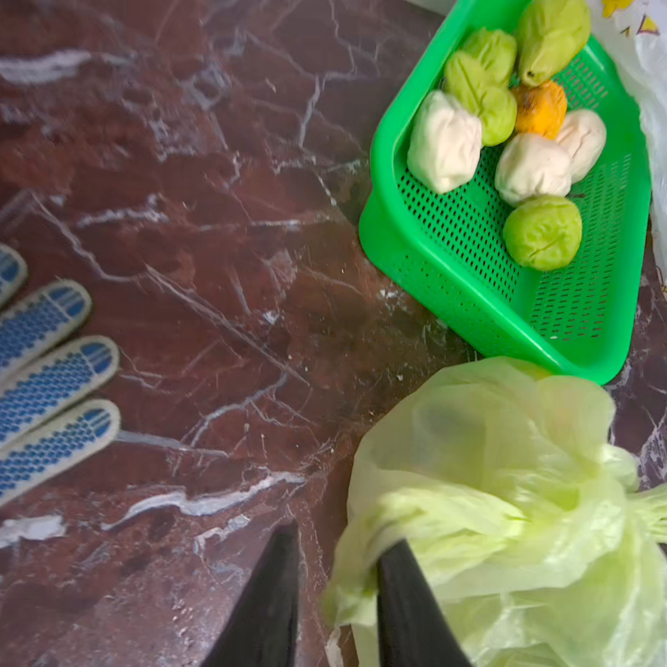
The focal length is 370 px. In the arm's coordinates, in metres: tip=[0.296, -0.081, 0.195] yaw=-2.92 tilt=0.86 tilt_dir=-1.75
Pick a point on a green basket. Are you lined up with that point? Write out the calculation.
Green basket: pixel (557, 318)
Going straight down, the gripper lands at: (338, 543)
Gap right in the image ≈ 0.296 m
Gap up in the image ≈ 0.143 m
Image right, in the arm's axes = (cos(yaw), sin(yaw)) = (cos(-2.92), sin(-2.92)) = (-0.976, -0.220)
Image up, in the arm's axes = (-sin(yaw), cos(yaw)) = (0.220, -0.976)
Move = gap right * image right + gap up * image up = 0.296 * (-0.976, -0.220) + 0.143 * (0.220, -0.976) = (-0.257, -0.205) m
New position = tip + move = (0.296, -0.081) + (-0.257, -0.205) = (0.039, -0.286) m
Length of the move = sqrt((-0.257)^2 + (-0.205)^2) = 0.329 m
Lined up (within 0.02 m)? 0.329 >= 0.02, so no
